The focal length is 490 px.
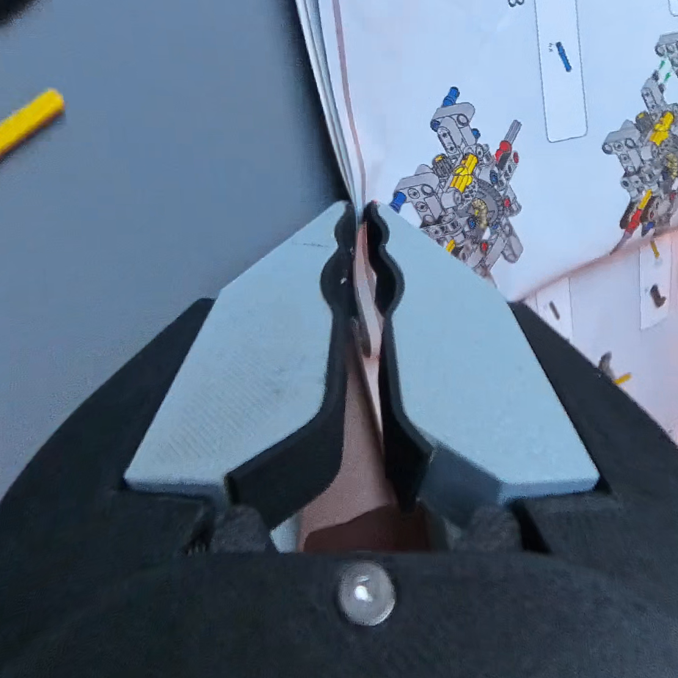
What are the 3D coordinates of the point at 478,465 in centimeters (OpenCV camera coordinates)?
(1.9, 1.6, 6.9)

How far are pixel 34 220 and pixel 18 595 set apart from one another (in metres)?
0.10

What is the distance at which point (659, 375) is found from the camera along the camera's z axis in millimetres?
254

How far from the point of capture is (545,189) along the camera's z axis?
163 mm

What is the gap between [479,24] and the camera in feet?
0.45

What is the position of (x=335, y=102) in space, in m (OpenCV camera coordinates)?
(-0.001, -0.068, 0.131)

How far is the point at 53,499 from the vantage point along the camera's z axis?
68mm

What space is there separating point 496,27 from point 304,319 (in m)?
0.12

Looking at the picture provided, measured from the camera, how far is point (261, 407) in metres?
0.08

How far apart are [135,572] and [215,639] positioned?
0.01 meters

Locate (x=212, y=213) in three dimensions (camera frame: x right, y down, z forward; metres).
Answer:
(-0.036, -0.038, 0.139)

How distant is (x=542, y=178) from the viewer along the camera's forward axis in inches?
6.37

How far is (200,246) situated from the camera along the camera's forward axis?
142 millimetres

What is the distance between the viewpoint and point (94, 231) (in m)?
0.13

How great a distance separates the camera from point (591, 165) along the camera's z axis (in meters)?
0.17
